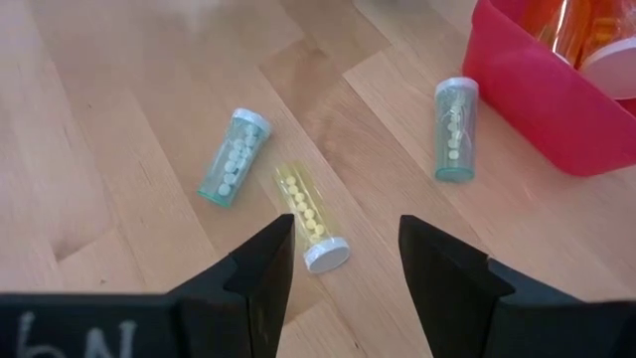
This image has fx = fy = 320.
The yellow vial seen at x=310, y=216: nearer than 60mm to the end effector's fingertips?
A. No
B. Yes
A. No
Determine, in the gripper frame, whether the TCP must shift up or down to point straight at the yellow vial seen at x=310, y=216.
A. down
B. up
A. down
